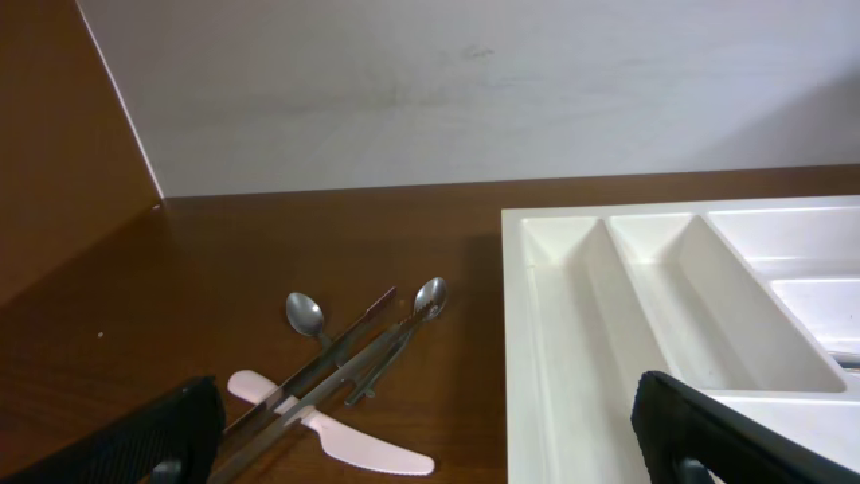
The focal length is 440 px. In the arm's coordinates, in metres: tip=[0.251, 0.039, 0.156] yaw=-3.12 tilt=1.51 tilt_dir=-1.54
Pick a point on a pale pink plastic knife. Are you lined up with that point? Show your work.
Pale pink plastic knife: pixel (351, 445)
Spot straight below the gripper: below the image
Gap right in the image ≈ -0.068 m
Gap up in the image ≈ 0.107 m
Image right, in the arm's axes = (cos(yaw), sin(yaw)) = (cos(-3.12), sin(-3.12)) = (-1.000, -0.022)
Image up, in the arm's axes = (-sin(yaw), cos(yaw)) = (0.022, -1.000)
Move = gap right × image right + gap up × image up = -0.068 × (-1.000, -0.022) + 0.107 × (0.022, -1.000) = (0.070, -0.106) m
Goal = tip + move = (0.251, 0.039) + (0.070, -0.106) = (0.321, -0.067) m
Length of the move = √(0.070² + (-0.106)²) = 0.127 m
Lined up (within 0.02 m)? 0.127 ≥ 0.02, so no
